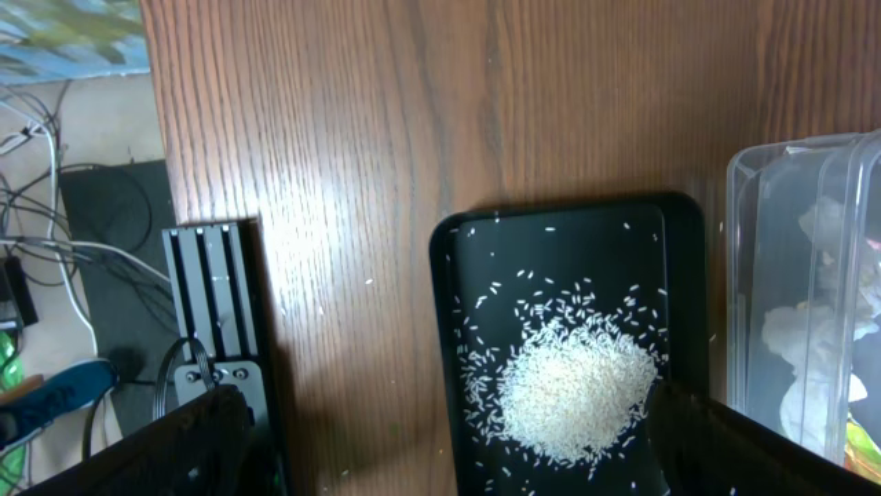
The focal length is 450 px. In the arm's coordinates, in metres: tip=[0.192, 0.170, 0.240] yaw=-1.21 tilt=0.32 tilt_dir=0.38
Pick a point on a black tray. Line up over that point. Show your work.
Black tray: pixel (461, 262)
Where the gripper would land: (444, 247)
Offset right in the image ≈ 0.013 m
Offset up in the image ≈ -0.013 m
Image right, in the arm's axes = (cos(yaw), sin(yaw)) = (cos(-1.21), sin(-1.21)) = (0.353, -0.936)
Image up, in the arm's axes = (-sin(yaw), cos(yaw)) = (0.936, 0.353)
Move = offset right · image right + offset up · image up = 0.013 · (0.353, -0.936) + (-0.013) · (0.936, 0.353) = (-0.008, -0.017) m
New position = tip + move = (0.192, 0.170) + (-0.008, -0.017) = (0.184, 0.153) m
Length of the move = √((-0.008)² + (-0.017)²) = 0.019 m
Lined up before the move (within 0.02 m)? 0.019 < 0.02, so yes
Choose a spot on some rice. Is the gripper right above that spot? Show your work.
Rice: pixel (571, 393)
Where the gripper would land: (444, 247)
Offset right in the image ≈ 0.104 m
Offset up in the image ≈ -0.118 m
Image right, in the arm's axes = (cos(yaw), sin(yaw)) = (cos(-1.21), sin(-1.21)) = (0.353, -0.936)
Image up, in the arm's axes = (-sin(yaw), cos(yaw)) = (0.936, 0.353)
Move = offset right · image right + offset up · image up = 0.104 · (0.353, -0.936) + (-0.118) · (0.936, 0.353) = (-0.074, -0.139) m
New position = tip + move = (0.192, 0.170) + (-0.074, -0.139) = (0.118, 0.031) m
Length of the move = √((-0.074)² + (-0.139)²) = 0.157 m
Lined up (within 0.02 m)? 0.157 ≥ 0.02, so no
